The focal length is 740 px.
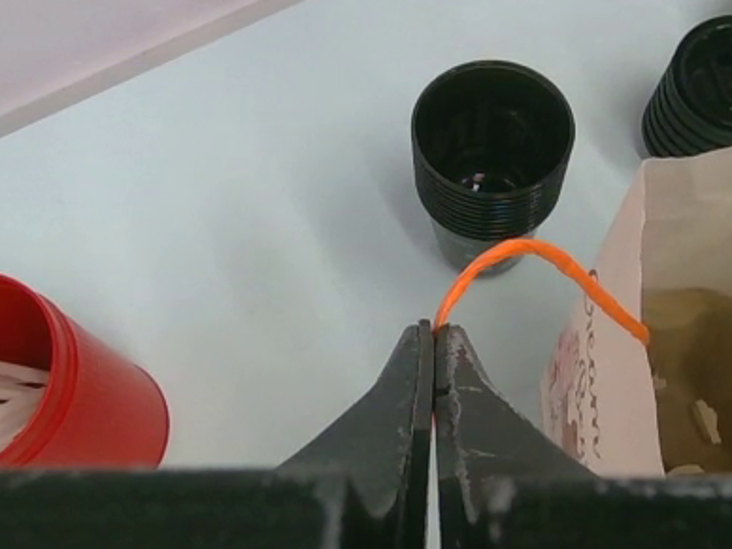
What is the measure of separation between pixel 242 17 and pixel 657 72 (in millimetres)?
352

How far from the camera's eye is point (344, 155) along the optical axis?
565 millimetres

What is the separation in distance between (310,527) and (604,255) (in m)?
0.24

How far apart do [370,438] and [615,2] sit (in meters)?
0.60

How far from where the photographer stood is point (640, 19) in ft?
1.93

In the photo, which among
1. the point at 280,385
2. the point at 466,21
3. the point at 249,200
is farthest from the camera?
the point at 466,21

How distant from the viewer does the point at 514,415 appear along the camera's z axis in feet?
0.31

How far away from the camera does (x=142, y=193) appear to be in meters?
0.57

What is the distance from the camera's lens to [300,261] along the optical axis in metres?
0.53

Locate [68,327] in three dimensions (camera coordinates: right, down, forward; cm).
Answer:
(-14.8, 2.6, 38.7)

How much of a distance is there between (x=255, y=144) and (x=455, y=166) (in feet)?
0.61

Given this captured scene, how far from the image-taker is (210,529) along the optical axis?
34 mm

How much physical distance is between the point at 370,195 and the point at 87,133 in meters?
0.23

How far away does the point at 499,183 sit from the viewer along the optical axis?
47.5cm

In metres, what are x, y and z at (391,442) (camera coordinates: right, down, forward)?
(0.003, 0.020, 0.087)

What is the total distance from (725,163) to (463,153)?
218 millimetres

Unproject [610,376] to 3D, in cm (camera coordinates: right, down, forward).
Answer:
(8.1, 3.4, 23.8)

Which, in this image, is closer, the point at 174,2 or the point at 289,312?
the point at 289,312

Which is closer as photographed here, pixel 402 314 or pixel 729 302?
pixel 729 302

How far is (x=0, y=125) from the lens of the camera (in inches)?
24.40

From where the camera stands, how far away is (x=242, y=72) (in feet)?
1.99

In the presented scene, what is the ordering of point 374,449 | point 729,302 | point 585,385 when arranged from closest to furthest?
1. point 374,449
2. point 585,385
3. point 729,302
